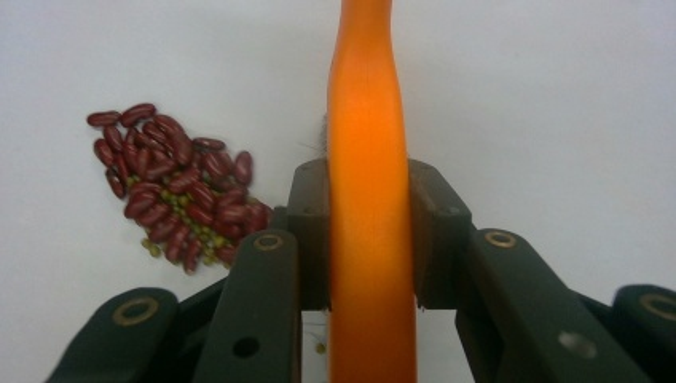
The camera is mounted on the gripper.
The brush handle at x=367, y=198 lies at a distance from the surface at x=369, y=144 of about 1.3 cm.
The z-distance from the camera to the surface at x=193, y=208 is 15.3 cm.
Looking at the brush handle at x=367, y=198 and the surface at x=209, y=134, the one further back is the surface at x=209, y=134.
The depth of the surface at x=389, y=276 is 8.3 cm.
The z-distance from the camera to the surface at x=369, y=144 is 7.9 cm.
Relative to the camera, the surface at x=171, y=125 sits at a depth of 16.5 cm.
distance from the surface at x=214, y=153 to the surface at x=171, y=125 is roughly 2.6 cm
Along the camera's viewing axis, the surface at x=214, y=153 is 16.2 cm out.
